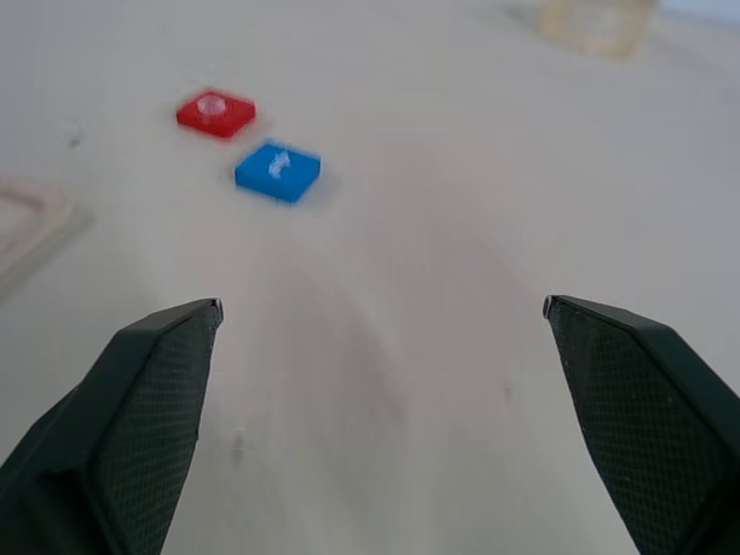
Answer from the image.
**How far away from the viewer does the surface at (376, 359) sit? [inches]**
6.6

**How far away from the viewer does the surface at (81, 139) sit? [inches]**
9.4

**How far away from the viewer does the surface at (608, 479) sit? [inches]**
3.1

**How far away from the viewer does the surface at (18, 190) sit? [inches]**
7.9

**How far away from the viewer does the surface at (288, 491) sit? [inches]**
5.2

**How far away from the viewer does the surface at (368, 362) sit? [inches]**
6.5

